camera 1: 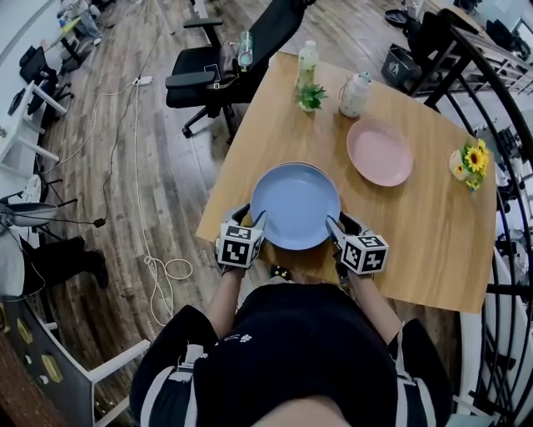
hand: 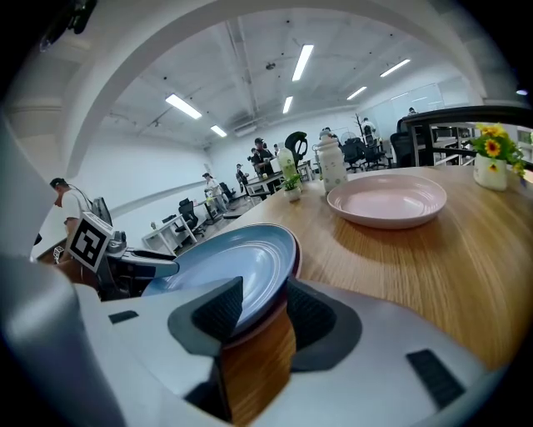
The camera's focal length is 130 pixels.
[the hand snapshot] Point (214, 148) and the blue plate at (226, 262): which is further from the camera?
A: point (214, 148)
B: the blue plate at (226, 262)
A
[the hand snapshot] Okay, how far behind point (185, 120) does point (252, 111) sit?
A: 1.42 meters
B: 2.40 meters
A
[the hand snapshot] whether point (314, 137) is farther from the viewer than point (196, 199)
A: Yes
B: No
A
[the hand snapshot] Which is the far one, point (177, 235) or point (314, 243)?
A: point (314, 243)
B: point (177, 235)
B
